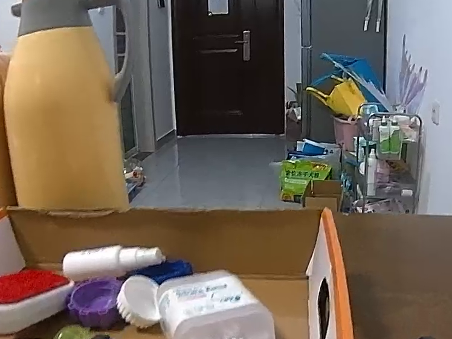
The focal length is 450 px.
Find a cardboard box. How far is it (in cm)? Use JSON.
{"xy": [323, 194], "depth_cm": 216.6}
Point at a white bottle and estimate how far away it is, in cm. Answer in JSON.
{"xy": [209, 309], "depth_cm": 27.2}
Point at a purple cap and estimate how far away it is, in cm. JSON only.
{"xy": [91, 303], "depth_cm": 33.9}
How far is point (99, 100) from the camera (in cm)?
45.6
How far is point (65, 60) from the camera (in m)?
0.423
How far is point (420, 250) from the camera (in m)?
0.471
